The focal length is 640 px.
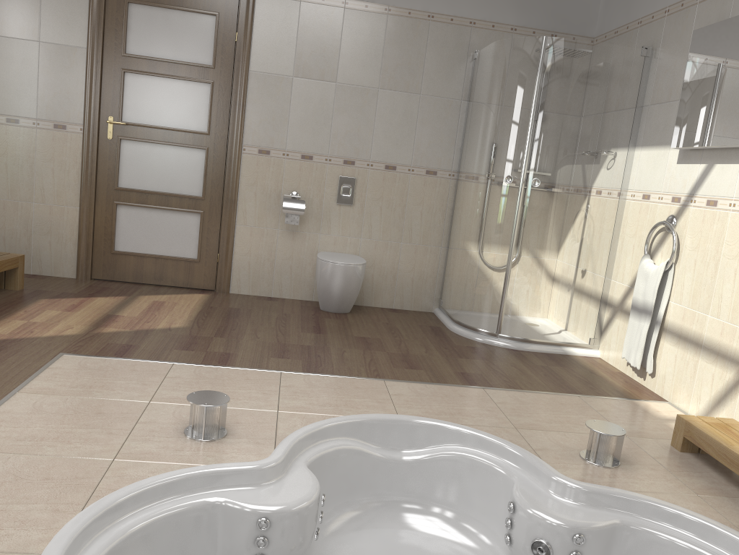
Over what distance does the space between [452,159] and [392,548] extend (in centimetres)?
299

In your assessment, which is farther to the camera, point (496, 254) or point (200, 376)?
point (496, 254)

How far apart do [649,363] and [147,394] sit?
8.46 ft

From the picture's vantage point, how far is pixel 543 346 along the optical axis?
4058 millimetres

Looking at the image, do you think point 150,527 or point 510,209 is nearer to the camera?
point 150,527

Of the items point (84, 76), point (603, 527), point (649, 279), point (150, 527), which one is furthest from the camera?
point (84, 76)

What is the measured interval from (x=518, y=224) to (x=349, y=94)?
5.03ft

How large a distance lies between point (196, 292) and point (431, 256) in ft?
5.67

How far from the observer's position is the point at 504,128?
3987 millimetres

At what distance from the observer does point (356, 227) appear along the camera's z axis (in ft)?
15.4

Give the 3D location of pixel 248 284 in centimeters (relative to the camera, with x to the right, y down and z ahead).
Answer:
(-88, 5, 467)

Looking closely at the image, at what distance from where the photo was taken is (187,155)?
450 cm

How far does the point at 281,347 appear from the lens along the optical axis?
3.45m

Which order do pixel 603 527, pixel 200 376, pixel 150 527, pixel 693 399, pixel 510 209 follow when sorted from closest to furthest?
pixel 150 527 → pixel 603 527 → pixel 200 376 → pixel 693 399 → pixel 510 209

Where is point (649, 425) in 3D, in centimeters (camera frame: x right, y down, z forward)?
(129, 68, 294)

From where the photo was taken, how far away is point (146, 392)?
2595 mm

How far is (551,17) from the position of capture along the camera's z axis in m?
4.58

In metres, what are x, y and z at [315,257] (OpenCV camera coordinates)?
(-0.39, -0.15, 4.69)

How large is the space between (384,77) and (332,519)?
3.13 metres

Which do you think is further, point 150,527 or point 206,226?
point 206,226

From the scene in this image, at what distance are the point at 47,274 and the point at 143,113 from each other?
1324 mm

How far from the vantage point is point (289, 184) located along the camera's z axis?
15.0 feet

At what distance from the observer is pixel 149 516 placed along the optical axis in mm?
1820
